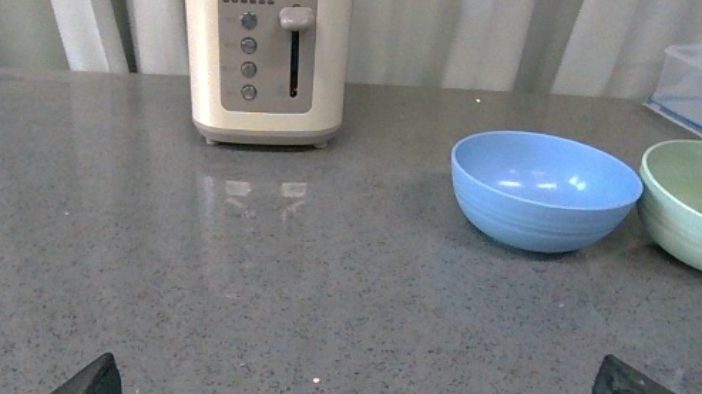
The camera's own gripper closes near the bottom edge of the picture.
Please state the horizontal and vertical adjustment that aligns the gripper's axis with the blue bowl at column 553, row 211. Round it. Right by 16 cm and down by 9 cm
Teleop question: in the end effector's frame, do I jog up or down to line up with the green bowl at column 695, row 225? Down
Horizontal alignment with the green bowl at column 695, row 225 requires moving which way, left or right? Right
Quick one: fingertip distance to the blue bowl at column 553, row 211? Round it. Roughly 31 cm
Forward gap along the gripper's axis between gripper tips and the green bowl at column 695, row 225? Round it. Roughly 27 cm
